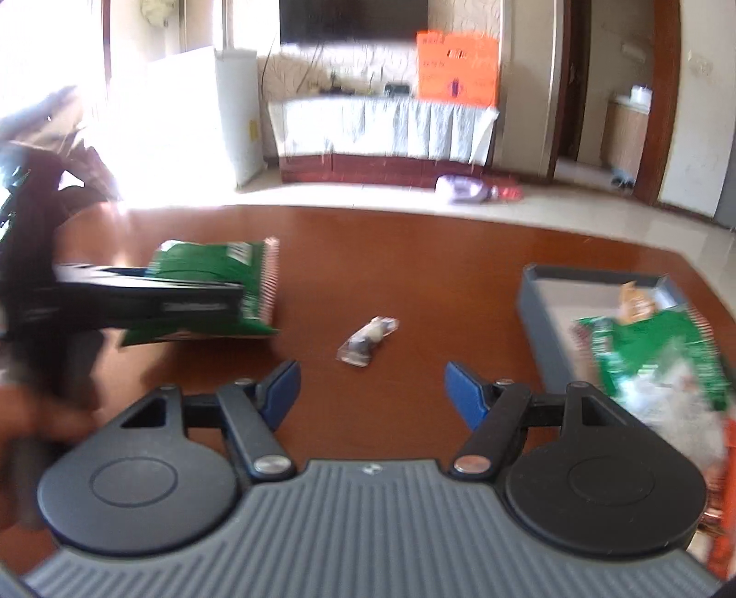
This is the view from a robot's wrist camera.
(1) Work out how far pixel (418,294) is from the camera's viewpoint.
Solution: ~30.9 centimetres
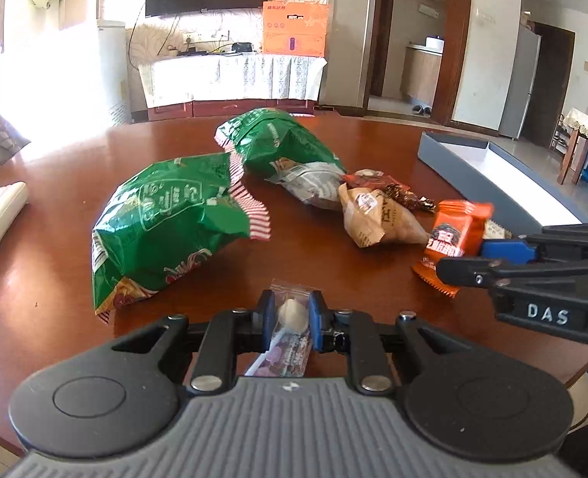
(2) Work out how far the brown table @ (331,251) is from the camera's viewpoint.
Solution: ~23.1 centimetres
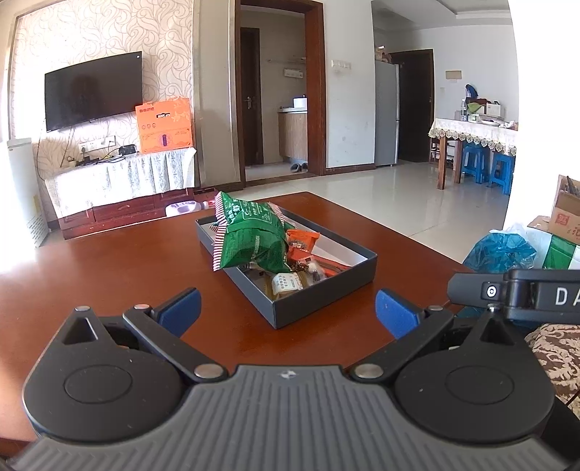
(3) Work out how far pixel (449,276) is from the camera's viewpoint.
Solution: ~39.6 centimetres
